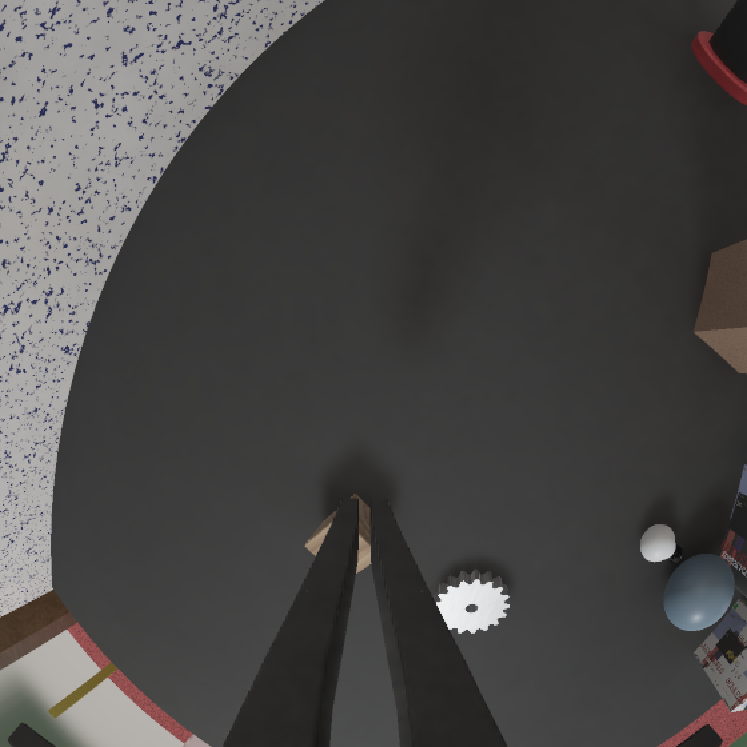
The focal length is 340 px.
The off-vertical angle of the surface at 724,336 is 0°.
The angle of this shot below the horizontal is 77°.
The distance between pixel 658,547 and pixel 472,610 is 0.13 meters.
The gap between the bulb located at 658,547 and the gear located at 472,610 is 0.09 meters.
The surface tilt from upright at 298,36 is 90°.
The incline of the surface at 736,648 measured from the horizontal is 90°.
